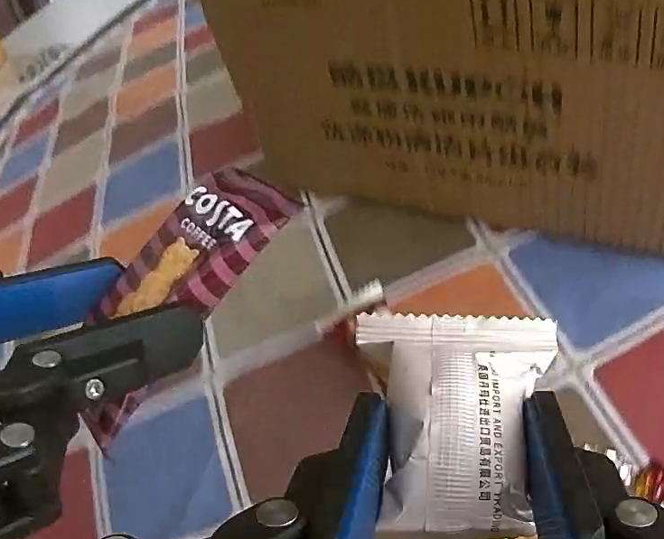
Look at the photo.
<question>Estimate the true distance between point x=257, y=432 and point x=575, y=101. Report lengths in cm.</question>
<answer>About 18.9cm apart.</answer>
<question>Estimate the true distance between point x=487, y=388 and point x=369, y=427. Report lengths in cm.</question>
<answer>About 2.7cm apart.</answer>
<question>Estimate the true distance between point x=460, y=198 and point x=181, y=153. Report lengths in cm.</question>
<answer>About 23.0cm apart.</answer>
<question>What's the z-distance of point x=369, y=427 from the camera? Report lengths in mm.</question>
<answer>Maybe 103mm.</answer>
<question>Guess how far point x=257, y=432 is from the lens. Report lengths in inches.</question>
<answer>About 9.4in from the camera.</answer>
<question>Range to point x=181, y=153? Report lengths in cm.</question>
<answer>40.2cm.</answer>
